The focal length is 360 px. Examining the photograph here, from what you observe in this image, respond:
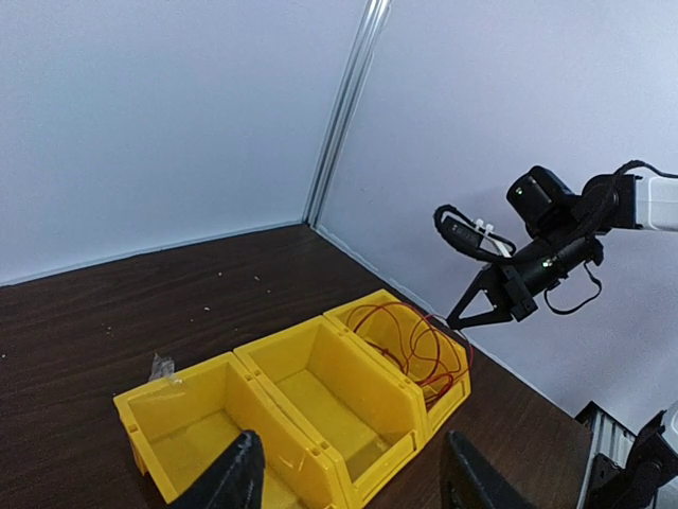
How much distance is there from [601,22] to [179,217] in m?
0.766

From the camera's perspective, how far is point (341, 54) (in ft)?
2.051

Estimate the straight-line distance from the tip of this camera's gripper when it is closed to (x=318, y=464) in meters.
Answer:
0.179

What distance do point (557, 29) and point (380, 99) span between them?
14.28 inches

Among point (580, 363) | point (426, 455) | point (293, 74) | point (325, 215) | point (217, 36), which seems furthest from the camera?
point (325, 215)

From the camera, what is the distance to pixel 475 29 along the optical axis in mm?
499

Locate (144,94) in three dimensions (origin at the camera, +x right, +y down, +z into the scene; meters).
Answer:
(-0.284, -0.238, 0.406)

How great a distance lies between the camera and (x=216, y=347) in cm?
40.7

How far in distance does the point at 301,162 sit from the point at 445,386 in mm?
518

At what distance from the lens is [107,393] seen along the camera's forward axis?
0.972 feet

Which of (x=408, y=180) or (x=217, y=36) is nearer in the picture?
(x=217, y=36)

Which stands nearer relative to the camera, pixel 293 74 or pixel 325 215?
pixel 293 74

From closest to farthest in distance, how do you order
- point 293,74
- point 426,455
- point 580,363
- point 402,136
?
point 426,455 → point 580,363 → point 293,74 → point 402,136

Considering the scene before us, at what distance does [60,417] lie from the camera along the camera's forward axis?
0.250m

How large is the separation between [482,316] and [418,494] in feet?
0.708

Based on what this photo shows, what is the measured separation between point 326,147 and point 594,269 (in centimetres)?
57.1

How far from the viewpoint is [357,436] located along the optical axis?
14.03 inches

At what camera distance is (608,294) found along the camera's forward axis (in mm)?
461

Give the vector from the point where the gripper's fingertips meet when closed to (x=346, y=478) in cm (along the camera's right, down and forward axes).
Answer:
(-0.2, 11.5, 15.5)

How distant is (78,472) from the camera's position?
0.217 m

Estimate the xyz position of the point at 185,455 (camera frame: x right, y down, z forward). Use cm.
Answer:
(-14.9, 17.5, 27.5)

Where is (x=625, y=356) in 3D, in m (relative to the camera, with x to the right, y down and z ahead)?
(0.459, 0.151, 0.453)

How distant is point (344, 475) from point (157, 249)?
1.527 feet

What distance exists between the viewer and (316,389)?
15.62 inches

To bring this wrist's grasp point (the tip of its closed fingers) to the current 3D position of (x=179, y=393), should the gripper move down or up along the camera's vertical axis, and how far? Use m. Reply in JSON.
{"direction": "down", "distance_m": 0.056}

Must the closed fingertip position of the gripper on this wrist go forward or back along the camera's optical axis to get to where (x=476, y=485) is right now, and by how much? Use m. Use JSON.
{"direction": "back", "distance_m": 0.029}

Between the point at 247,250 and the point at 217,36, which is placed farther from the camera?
the point at 247,250
